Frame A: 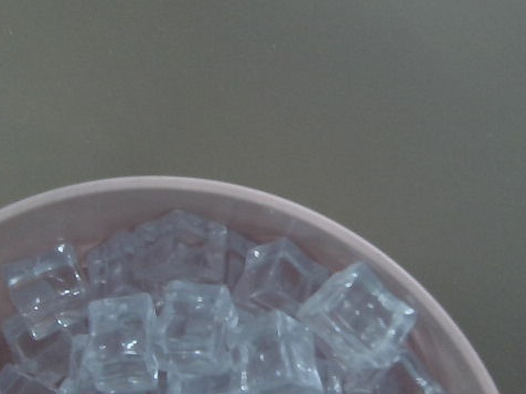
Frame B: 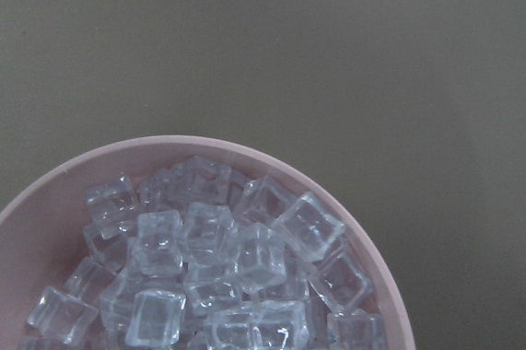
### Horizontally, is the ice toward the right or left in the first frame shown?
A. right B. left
A

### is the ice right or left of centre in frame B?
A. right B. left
B

